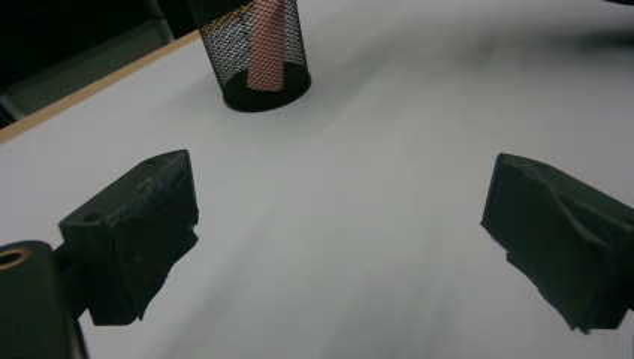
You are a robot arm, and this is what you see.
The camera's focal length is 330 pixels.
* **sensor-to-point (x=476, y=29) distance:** 13.2 inches
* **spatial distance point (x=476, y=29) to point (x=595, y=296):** 13.6 inches
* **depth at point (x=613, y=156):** 7.2 inches
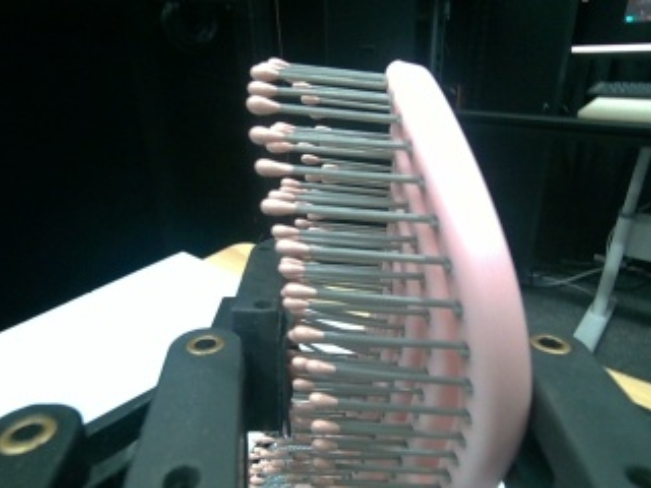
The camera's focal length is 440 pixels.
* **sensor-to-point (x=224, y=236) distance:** 59.1 inches
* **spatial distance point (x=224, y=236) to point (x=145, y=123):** 18.2 inches
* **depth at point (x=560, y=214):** 61.3 inches
